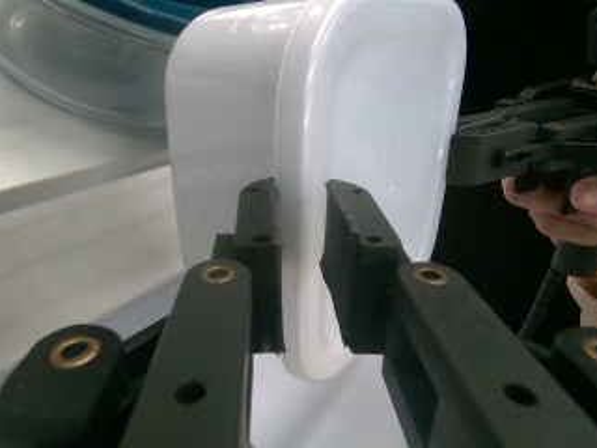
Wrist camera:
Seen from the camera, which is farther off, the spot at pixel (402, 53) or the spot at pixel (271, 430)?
the spot at pixel (271, 430)
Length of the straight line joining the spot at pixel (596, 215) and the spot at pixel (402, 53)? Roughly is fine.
0.16 meters
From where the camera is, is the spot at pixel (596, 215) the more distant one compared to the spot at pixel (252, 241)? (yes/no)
yes
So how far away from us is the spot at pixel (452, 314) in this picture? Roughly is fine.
0.07 meters
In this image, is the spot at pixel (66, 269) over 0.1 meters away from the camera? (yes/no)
yes
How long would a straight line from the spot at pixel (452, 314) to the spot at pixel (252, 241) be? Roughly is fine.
0.04 meters
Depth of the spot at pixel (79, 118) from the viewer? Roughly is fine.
0.18 meters
